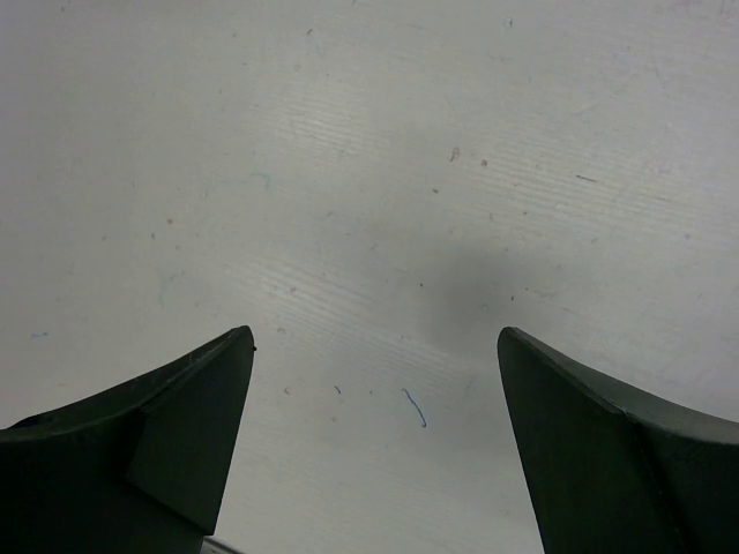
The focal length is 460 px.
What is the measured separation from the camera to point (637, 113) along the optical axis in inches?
8.01

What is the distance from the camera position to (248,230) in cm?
25.7

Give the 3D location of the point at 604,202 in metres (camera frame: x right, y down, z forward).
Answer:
(0.105, -0.038, 0.211)

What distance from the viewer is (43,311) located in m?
0.302

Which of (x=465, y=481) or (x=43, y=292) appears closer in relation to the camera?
(x=465, y=481)

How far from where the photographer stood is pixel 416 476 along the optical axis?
24.9cm

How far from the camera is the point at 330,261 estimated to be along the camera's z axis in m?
0.247

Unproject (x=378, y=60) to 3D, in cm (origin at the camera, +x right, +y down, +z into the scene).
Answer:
(0.0, -11.3, 22.9)

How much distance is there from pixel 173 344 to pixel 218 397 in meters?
0.182

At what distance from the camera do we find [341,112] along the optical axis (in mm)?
237

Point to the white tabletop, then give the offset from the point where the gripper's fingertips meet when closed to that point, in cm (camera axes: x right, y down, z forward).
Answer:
(381, 173), offset (0.3, -7.5, 8.6)

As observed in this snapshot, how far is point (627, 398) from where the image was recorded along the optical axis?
87 millimetres

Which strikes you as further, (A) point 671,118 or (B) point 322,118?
(B) point 322,118

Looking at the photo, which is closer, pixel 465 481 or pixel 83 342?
pixel 465 481

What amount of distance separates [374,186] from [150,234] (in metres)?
0.143

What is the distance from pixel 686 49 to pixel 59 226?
36.0 cm

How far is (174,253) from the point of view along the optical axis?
27.1cm

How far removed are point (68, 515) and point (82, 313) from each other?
10.84 inches
